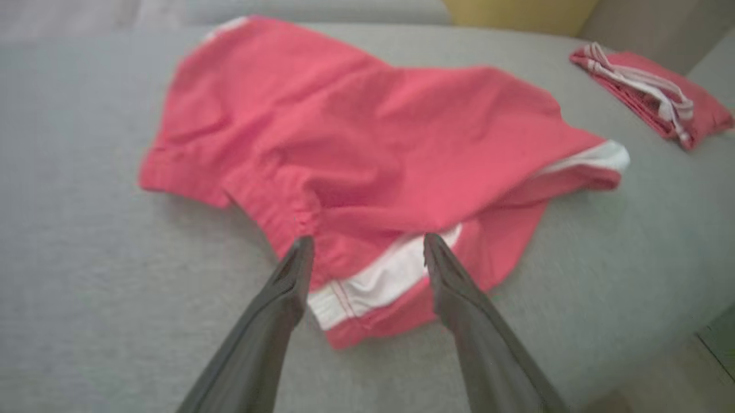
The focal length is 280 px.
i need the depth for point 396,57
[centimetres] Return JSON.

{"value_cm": 32}

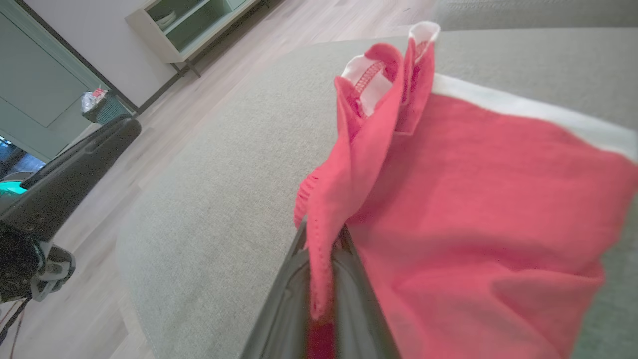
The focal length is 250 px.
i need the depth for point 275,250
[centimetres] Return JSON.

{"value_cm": 20}

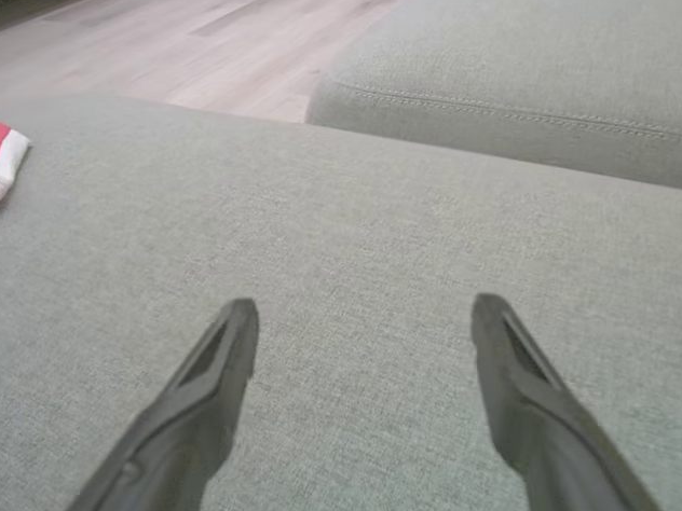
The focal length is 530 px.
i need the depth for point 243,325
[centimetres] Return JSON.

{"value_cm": 10}

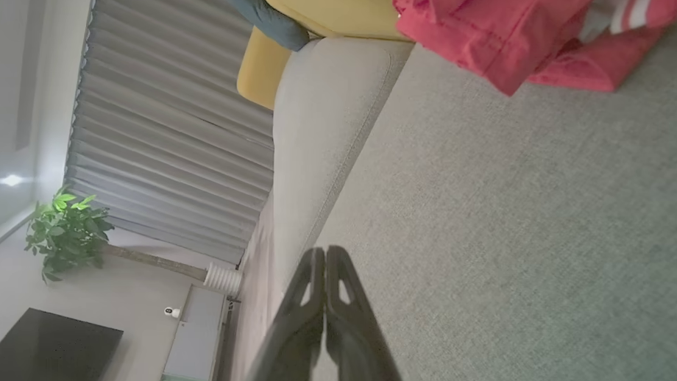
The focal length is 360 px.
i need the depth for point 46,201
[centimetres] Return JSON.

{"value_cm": 382}

